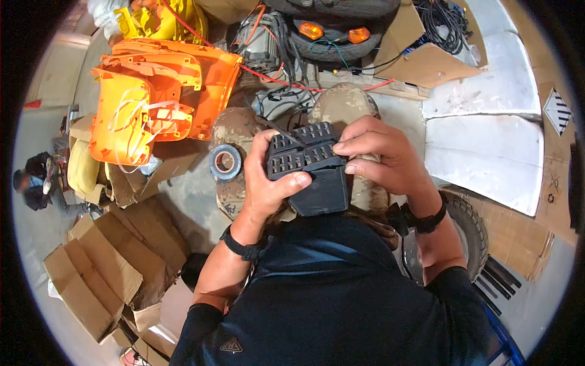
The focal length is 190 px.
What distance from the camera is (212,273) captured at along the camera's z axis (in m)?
0.287

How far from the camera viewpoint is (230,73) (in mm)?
525

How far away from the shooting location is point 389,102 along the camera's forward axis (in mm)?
773

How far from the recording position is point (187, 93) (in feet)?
1.531

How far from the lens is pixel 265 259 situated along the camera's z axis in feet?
0.960

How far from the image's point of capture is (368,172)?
0.225 metres

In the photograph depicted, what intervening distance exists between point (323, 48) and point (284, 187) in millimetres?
483

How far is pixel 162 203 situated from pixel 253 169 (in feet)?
3.175

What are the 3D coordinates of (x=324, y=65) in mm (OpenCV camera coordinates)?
(107, -480, 629)

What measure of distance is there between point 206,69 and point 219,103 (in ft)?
0.463

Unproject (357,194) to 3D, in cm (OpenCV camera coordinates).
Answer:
(13.0, 1.7, 39.1)

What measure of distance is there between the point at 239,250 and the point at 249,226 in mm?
51

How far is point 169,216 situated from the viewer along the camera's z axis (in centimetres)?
90.3

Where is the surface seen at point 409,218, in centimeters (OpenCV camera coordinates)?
(19.1, 5.5, 27.3)

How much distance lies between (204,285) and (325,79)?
2.566 ft

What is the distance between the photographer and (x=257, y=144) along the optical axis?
0.837 feet

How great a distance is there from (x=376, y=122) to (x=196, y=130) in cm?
61.9

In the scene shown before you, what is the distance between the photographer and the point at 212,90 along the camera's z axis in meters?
0.540
